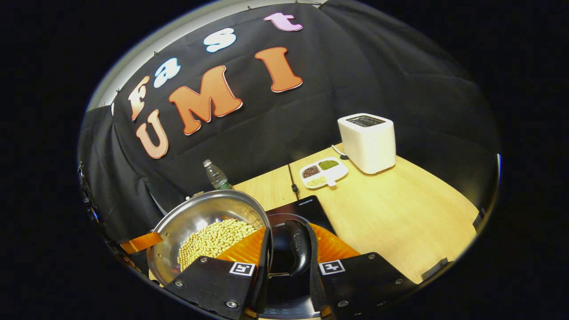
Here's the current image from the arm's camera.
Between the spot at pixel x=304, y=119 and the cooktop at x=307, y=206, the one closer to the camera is the cooktop at x=307, y=206.
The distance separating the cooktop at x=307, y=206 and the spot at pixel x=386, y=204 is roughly 193 millimeters.
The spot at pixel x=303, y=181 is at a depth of 470 millimeters.
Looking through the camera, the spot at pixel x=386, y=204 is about 254 millimeters away.
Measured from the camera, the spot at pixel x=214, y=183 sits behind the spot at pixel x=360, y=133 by 170 millimeters.
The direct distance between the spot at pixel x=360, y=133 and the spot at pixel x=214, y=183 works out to 510 millimeters.
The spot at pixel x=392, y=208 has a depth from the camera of 235 millimeters.
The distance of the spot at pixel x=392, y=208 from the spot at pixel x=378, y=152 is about 163 millimeters.
